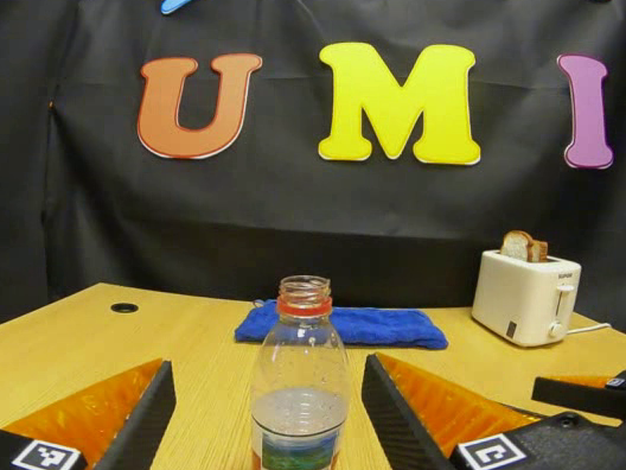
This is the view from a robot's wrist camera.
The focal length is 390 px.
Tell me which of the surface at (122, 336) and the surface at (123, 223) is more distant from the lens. I'd go with the surface at (123, 223).
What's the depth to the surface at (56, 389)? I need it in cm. Estimated at 32.3 cm.
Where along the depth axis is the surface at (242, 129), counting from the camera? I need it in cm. The camera is 75.4 cm from the surface at (242, 129).
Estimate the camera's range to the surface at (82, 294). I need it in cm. Roughly 67.6 cm from the viewpoint.
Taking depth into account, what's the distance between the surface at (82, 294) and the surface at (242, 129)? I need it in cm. Around 52.5 cm.
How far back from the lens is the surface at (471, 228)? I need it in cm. The surface at (471, 228) sits about 75.0 cm away.
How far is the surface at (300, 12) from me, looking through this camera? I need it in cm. Estimated at 74.6 cm.
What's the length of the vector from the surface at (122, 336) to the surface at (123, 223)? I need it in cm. Straight line: 37.0 cm.
